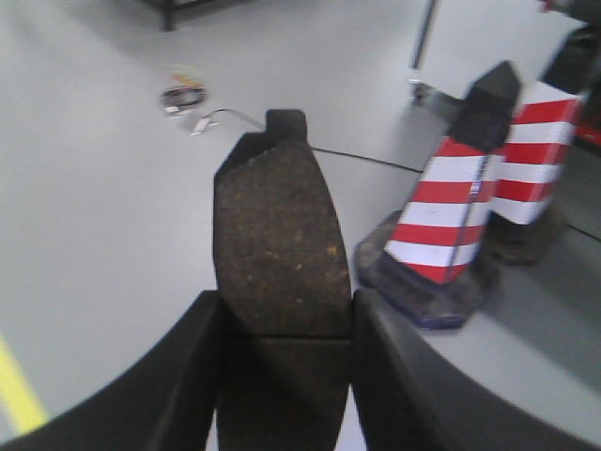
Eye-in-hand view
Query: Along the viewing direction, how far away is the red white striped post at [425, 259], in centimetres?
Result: 124.8 centimeters.
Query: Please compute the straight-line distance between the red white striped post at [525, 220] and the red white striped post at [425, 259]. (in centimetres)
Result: 41.1 centimeters.
